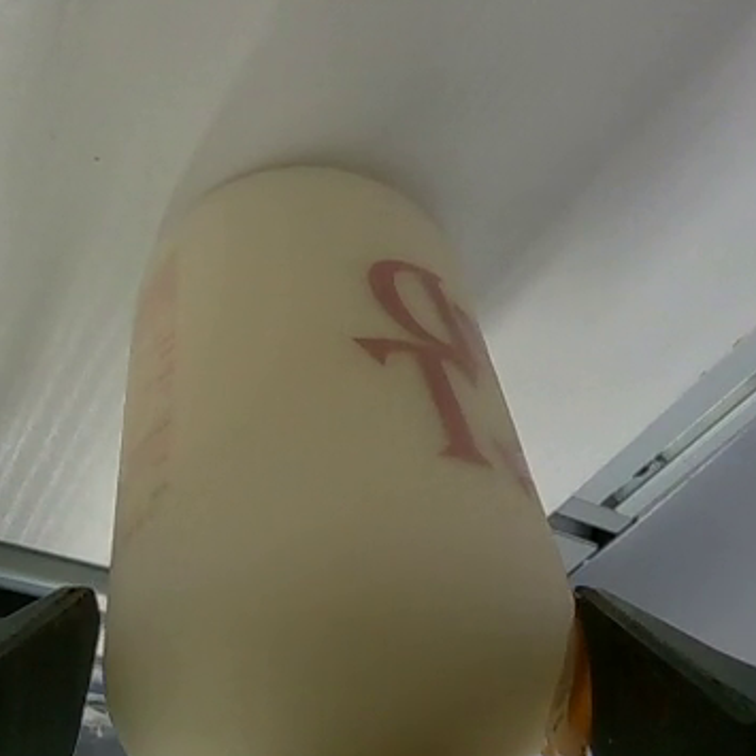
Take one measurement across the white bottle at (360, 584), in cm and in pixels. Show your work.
True size ≈ 6.7 cm
Opposite edges: (114, 563), (570, 603)
Size in pixels = √((570 - 114)² + (603 - 563)²) = 458 px
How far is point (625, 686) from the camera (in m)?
0.12
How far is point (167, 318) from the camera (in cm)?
15.8
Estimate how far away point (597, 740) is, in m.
0.13
